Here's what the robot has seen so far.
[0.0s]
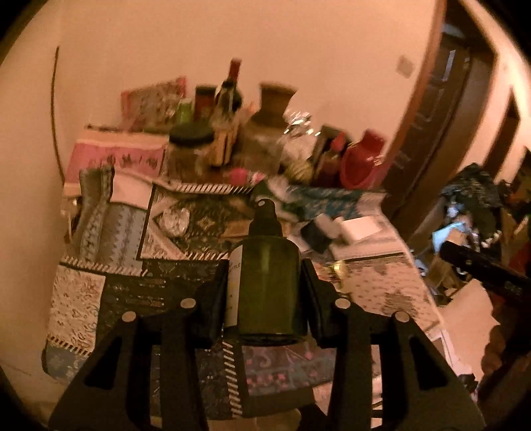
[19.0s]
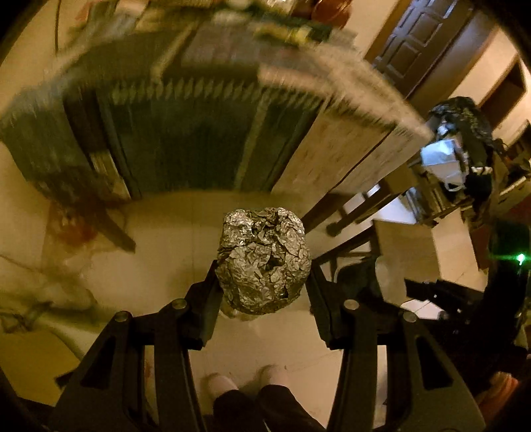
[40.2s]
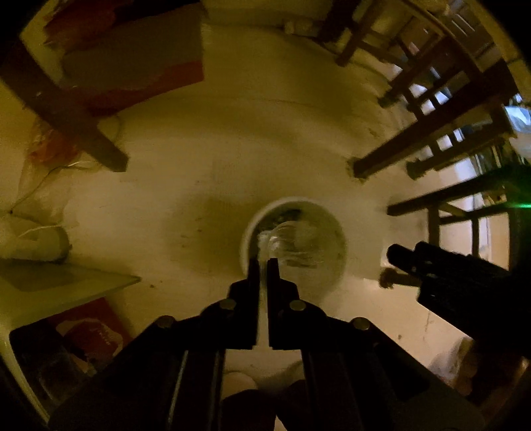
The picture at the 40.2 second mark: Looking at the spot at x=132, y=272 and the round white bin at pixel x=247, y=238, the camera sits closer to the round white bin at pixel x=247, y=238.
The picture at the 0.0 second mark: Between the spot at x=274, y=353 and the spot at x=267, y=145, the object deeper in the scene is the spot at x=267, y=145.
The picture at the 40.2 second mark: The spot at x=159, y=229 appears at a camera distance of 40.2 cm.
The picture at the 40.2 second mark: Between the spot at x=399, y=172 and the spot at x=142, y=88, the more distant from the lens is the spot at x=399, y=172.
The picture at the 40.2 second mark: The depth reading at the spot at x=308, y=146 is 49.7 cm.
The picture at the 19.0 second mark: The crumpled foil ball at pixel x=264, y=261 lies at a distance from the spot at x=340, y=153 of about 25.0 cm.
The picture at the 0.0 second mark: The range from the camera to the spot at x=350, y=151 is 47.0 cm.
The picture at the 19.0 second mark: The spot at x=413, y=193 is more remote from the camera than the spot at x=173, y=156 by 107.4 cm.
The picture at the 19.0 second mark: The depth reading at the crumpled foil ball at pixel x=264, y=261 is 9.6 cm.
